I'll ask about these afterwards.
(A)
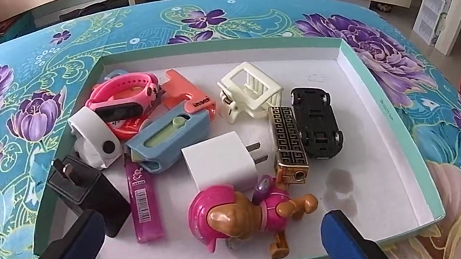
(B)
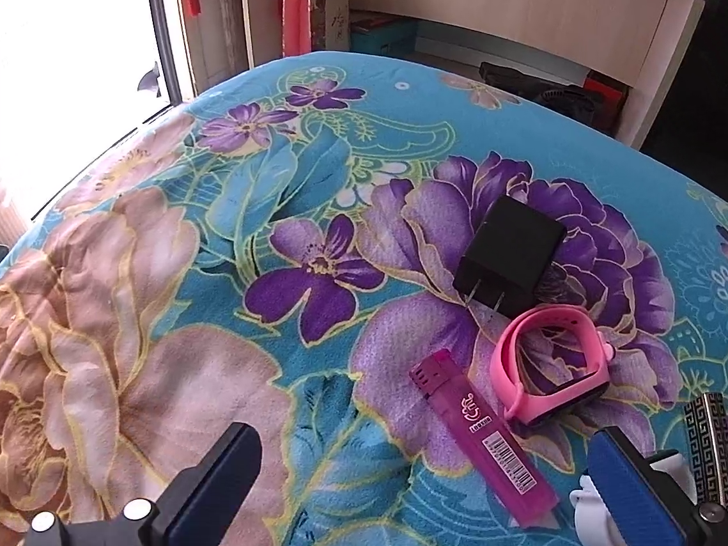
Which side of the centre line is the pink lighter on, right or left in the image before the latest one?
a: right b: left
b
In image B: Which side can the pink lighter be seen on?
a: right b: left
a
